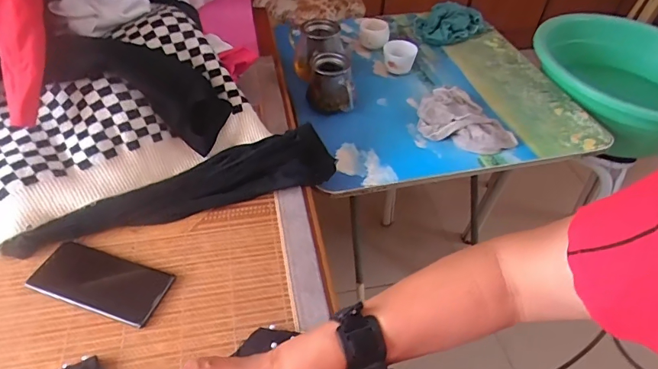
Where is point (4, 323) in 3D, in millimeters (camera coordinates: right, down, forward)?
(-363, 156, 490)

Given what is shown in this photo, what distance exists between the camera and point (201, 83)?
0.640 meters

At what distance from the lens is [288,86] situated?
2.981 ft

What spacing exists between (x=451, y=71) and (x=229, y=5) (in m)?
0.530

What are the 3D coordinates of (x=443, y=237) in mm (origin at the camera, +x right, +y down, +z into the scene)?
(355, 164, 1354)

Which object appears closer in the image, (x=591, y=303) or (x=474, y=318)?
(x=591, y=303)

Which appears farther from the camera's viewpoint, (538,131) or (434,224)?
(434,224)

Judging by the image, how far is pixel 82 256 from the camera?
0.551 metres

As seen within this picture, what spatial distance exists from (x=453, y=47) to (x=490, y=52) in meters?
0.095

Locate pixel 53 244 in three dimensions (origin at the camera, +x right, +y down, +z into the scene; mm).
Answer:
(-351, 76, 559)

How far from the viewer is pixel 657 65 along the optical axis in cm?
108.0

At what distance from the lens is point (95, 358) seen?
0.458 metres

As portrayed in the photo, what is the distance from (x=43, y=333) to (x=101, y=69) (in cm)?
34.8

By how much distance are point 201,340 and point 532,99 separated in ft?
2.564

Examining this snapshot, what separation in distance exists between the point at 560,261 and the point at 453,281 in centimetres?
8.7

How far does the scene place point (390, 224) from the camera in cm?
127.6

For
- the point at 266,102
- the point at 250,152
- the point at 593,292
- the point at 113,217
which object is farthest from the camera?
the point at 266,102

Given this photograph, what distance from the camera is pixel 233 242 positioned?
574mm

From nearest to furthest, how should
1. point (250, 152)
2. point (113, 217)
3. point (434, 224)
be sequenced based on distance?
point (113, 217), point (250, 152), point (434, 224)

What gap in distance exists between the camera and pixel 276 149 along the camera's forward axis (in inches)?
26.18

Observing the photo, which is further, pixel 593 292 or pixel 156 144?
pixel 156 144

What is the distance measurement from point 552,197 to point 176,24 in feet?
4.482

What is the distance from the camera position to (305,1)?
1.476 m
